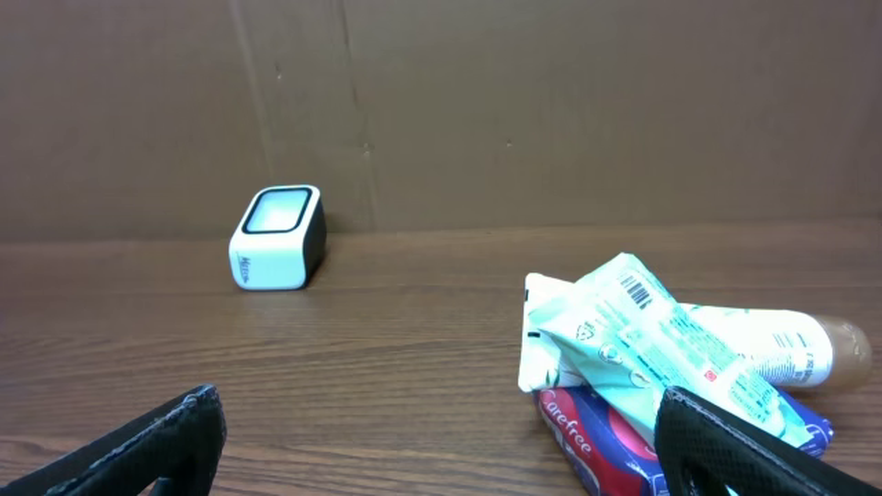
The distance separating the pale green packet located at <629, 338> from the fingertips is 18.3 cm.
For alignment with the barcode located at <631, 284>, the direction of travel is right.
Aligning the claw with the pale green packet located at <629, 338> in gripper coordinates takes 10.4 cm right and 7.6 cm down.
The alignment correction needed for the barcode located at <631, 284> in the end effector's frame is 11.4 cm right and 5.9 cm down.
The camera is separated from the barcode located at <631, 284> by 26.3 cm.
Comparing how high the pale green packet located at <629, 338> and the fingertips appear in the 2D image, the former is higher.
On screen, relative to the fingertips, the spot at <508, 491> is lower.
